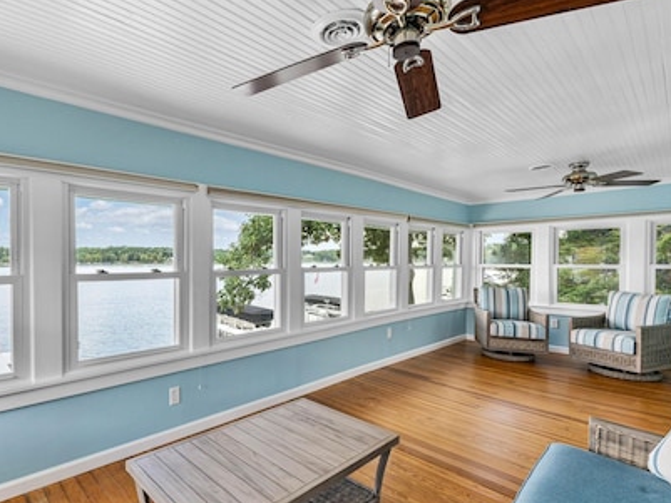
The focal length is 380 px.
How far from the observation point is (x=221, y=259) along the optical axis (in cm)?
307

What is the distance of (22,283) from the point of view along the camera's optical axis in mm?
1887

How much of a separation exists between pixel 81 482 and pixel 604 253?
266 inches

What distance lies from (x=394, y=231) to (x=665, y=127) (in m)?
2.56

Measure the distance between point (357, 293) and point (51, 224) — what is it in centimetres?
317

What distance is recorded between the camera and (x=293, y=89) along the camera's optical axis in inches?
90.6

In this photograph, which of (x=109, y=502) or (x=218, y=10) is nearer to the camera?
(x=218, y=10)

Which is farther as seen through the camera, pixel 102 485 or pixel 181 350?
pixel 181 350

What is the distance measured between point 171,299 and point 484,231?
566cm

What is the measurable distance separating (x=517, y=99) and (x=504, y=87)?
0.81 ft

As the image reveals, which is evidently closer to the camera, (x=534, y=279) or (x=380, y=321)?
(x=380, y=321)

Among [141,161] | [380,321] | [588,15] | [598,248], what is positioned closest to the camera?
[588,15]

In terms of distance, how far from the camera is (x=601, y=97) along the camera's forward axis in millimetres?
2809

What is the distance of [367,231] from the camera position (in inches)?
190

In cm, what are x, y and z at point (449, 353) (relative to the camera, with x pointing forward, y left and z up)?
(588, -153, -149)

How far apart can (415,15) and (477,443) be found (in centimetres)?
292

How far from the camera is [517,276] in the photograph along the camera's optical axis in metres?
6.75

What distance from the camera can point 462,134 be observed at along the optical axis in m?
3.39

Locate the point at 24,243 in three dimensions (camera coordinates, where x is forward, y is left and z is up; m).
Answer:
(1.89, 1.84, 0.05)

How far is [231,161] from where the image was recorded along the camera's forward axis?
3.04m

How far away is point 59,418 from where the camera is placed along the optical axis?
2.00 meters

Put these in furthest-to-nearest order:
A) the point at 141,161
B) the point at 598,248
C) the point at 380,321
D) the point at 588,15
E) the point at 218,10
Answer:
the point at 598,248, the point at 380,321, the point at 141,161, the point at 588,15, the point at 218,10

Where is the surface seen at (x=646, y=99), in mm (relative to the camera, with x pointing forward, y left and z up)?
(2899, -1906, 964)
